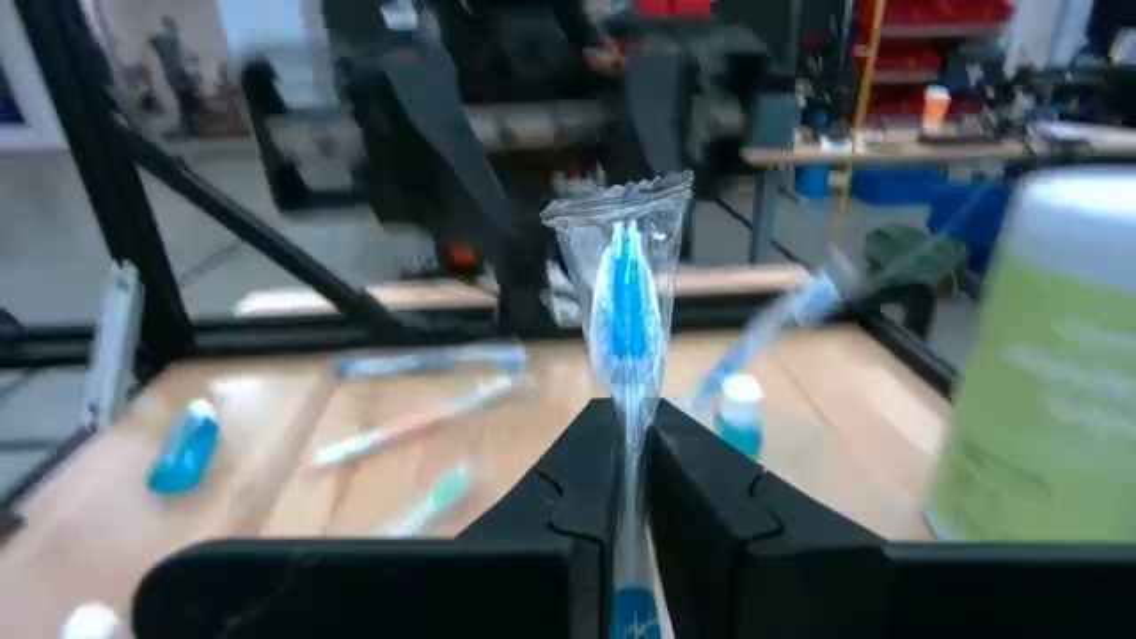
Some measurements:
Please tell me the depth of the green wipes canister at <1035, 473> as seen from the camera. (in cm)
28.6 cm

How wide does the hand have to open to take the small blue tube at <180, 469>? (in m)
0.034 m

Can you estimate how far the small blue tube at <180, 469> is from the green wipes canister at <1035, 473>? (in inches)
20.8 in

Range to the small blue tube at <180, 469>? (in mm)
405 mm

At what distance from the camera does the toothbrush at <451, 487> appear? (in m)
0.386 m

